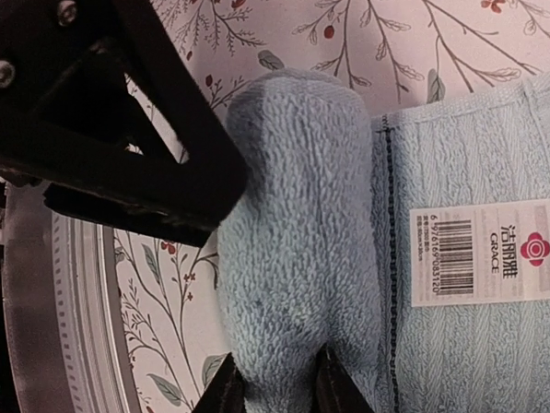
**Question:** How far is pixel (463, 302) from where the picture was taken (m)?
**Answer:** It's roughly 0.085 meters from the lens.

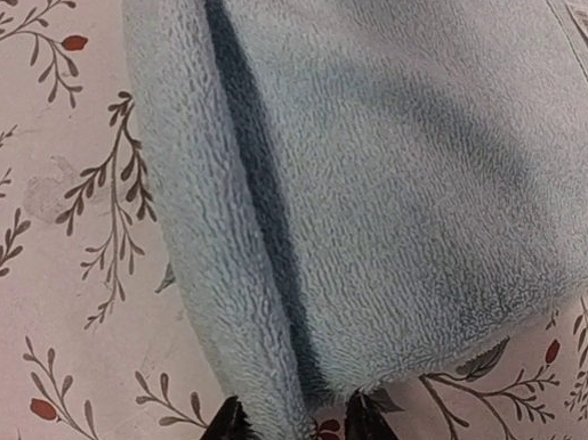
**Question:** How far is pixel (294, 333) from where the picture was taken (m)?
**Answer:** It's roughly 0.103 meters from the lens.

